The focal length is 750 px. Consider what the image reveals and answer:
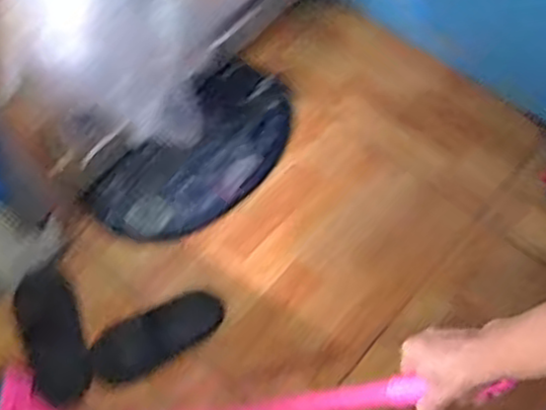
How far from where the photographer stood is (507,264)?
157.7cm

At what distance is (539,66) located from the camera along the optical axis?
161.4cm

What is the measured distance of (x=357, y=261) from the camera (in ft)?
5.308

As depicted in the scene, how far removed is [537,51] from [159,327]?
0.984m

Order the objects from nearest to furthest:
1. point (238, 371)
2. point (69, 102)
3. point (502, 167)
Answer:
point (69, 102) → point (238, 371) → point (502, 167)

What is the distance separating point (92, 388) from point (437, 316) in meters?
0.719

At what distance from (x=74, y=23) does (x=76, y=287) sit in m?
0.568

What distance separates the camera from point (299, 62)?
5.879 feet

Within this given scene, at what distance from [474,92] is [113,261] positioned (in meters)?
0.921

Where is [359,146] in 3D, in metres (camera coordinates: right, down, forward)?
(0.209, -0.140, 1.790)

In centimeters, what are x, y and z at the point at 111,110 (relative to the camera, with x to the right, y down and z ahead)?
(-27.1, -15.9, 125.0)

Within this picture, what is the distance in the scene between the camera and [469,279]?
158.1 cm

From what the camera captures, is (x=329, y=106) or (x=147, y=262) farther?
(x=329, y=106)

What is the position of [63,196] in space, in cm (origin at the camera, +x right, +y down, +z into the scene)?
(-42.3, -1.8, 151.2)

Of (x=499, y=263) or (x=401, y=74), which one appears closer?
(x=499, y=263)

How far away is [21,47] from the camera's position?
44.41 inches

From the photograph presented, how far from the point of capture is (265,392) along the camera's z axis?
139.9 cm

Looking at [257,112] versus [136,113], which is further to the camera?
[257,112]

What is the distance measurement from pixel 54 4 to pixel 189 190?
62.7 centimetres

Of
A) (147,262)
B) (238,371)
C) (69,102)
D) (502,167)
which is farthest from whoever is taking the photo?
(502,167)

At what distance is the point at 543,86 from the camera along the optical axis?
1647mm

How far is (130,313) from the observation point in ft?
4.960

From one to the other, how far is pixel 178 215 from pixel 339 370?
0.489 meters
